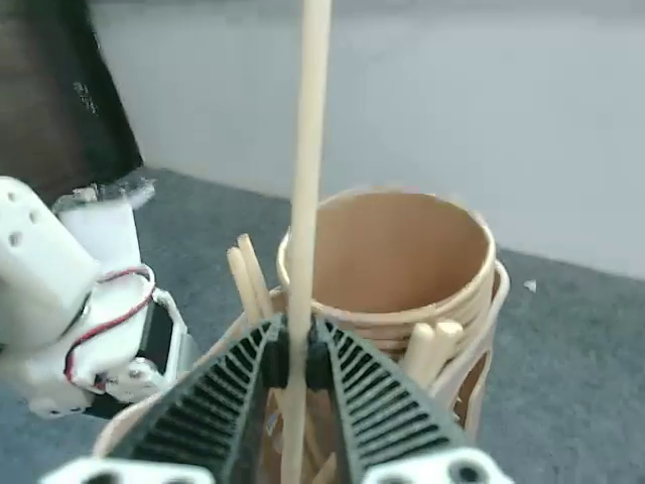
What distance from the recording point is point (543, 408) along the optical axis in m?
0.307

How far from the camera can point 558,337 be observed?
355 mm

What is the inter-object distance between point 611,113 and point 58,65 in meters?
0.598

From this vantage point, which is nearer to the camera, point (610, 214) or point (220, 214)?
point (610, 214)

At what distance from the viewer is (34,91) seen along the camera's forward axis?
545mm

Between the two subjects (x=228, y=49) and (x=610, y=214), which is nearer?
(x=610, y=214)

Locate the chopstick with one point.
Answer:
[310, 151]

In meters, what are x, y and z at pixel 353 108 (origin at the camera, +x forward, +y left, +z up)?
(0.442, -0.018, 0.130)

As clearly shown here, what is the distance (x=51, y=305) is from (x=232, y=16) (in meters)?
0.403

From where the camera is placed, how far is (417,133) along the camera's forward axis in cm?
41.9

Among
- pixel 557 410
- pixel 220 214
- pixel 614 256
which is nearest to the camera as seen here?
pixel 557 410

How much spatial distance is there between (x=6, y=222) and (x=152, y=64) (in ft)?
1.665

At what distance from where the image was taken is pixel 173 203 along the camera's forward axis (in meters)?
0.571

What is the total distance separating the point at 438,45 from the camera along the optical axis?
0.365 meters

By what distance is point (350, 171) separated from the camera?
0.488 m

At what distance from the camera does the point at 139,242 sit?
0.505m

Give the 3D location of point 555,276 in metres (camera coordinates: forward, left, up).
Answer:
(0.409, -0.199, -0.031)

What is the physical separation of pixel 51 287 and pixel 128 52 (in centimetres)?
53.4
